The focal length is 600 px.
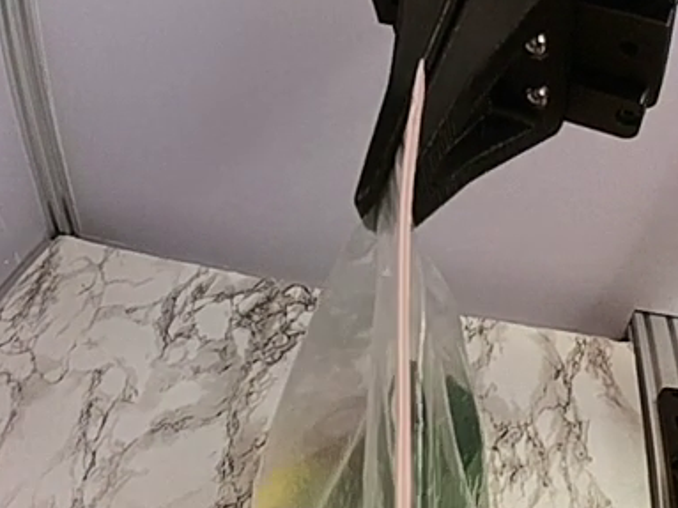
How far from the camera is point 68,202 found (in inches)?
28.80

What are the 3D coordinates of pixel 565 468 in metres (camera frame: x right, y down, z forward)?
(0.193, 0.188, 0.470)

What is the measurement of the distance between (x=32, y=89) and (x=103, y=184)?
0.149 m

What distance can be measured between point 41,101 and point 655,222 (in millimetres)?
701

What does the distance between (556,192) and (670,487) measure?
0.302m

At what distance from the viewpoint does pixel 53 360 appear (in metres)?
0.560

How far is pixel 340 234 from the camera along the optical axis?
654mm

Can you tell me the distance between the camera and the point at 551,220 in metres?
0.576

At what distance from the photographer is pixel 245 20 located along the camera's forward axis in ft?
1.747

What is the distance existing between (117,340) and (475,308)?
0.394 meters

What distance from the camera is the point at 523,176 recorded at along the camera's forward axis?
21.90 inches

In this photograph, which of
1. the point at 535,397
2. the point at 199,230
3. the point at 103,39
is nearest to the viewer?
the point at 535,397

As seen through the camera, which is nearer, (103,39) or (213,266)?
(103,39)

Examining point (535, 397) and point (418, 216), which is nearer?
point (418, 216)

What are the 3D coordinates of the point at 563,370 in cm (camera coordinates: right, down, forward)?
(22.2, 11.8, 55.8)

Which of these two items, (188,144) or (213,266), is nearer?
(188,144)

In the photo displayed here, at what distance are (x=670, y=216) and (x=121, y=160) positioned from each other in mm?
611

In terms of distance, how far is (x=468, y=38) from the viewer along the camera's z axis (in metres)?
0.143

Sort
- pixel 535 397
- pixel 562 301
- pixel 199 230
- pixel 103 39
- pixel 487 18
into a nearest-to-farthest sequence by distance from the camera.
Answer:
1. pixel 487 18
2. pixel 535 397
3. pixel 103 39
4. pixel 562 301
5. pixel 199 230

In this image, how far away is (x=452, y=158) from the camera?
0.539 feet

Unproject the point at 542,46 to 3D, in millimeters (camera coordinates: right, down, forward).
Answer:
(55, -57, 149)

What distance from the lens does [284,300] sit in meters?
0.638

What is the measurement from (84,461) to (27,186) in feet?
1.220
